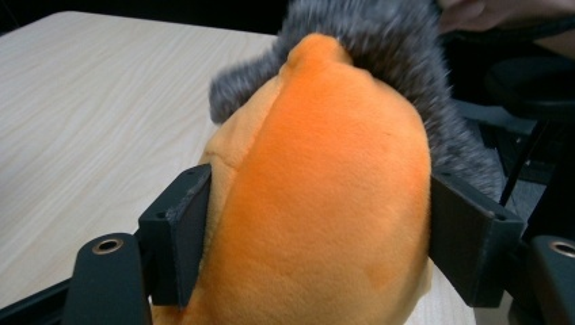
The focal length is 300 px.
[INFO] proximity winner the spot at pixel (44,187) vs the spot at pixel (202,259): The spot at pixel (202,259).
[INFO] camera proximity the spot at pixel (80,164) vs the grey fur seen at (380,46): The grey fur seen at (380,46).
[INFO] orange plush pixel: (319,188)
